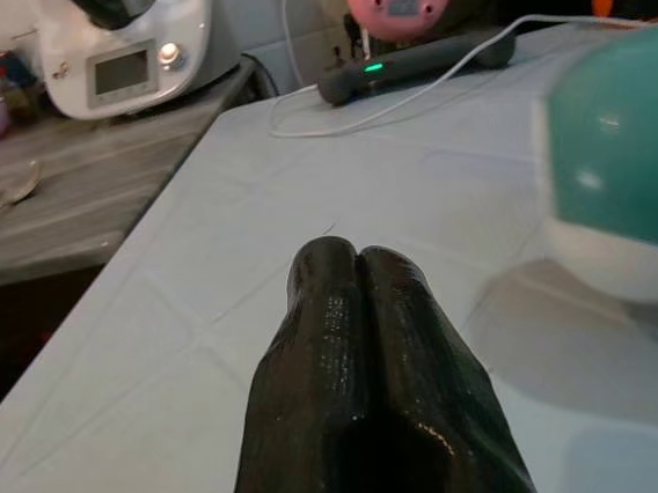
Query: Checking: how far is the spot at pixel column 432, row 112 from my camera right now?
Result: roughly 16.0 in
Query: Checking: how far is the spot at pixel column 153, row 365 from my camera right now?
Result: roughly 8.4 in
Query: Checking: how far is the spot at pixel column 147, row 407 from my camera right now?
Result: roughly 7.5 in
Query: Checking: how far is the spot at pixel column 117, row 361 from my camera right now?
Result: roughly 8.7 in
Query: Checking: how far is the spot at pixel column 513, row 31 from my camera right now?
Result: roughly 17.6 in
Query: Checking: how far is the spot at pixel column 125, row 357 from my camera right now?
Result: roughly 8.8 in
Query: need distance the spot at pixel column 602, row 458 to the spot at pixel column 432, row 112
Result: roughly 12.8 in
